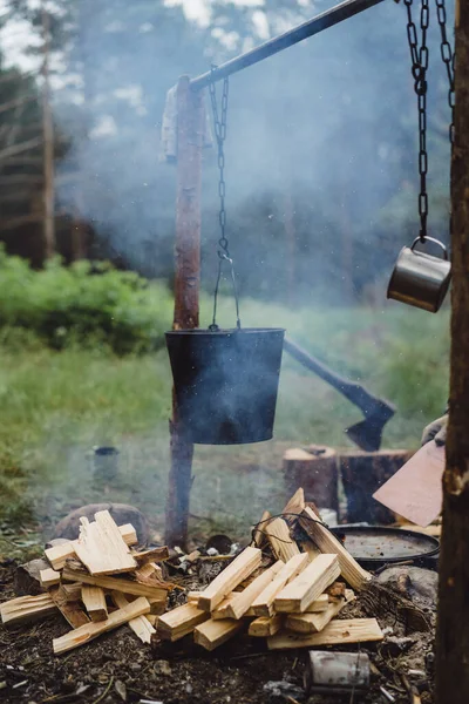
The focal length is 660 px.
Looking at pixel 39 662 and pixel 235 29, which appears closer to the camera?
pixel 39 662

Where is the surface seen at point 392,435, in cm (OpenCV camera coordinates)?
(206, 110, 867)

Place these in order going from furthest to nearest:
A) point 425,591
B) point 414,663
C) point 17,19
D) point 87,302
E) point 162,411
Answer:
point 17,19 → point 87,302 → point 162,411 → point 425,591 → point 414,663

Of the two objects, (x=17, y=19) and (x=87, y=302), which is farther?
(x=17, y=19)

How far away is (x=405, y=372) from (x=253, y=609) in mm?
8792

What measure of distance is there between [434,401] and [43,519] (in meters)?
6.01

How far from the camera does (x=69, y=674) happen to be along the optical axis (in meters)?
3.12

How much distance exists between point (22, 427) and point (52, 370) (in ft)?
12.3

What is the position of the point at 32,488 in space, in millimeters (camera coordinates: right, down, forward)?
(-1991, 1345, 6531)

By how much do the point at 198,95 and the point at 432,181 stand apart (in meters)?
6.83

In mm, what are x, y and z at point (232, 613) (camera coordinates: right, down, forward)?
(-8, 1183, 3010)

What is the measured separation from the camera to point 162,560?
12.7ft

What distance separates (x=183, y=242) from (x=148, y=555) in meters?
2.28

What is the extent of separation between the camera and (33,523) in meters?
5.72

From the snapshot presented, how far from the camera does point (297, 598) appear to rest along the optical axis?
2926 mm

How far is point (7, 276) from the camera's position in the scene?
17484 millimetres

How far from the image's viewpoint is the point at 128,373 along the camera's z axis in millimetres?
11938

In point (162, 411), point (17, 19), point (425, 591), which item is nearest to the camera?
point (425, 591)

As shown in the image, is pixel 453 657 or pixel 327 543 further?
pixel 327 543

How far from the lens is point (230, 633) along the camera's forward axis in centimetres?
306

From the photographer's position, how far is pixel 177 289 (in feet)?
16.2

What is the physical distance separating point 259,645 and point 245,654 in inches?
3.0

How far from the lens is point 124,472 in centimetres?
720
